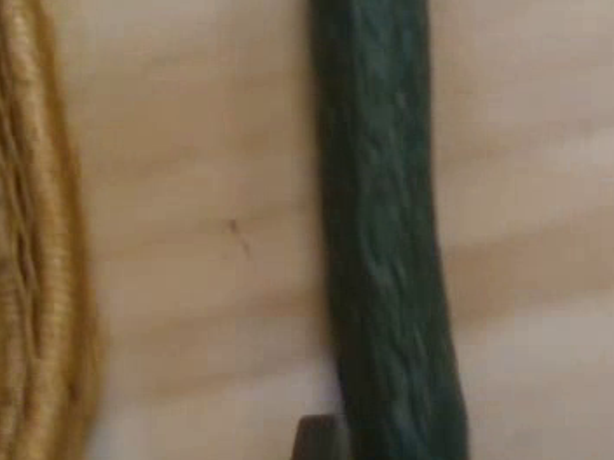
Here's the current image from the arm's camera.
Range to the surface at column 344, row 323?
12.0 inches

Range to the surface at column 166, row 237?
13.4 inches

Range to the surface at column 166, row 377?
12.9 inches

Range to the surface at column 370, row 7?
12.4 inches

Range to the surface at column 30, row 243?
13.1 inches

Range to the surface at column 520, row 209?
12.6 inches

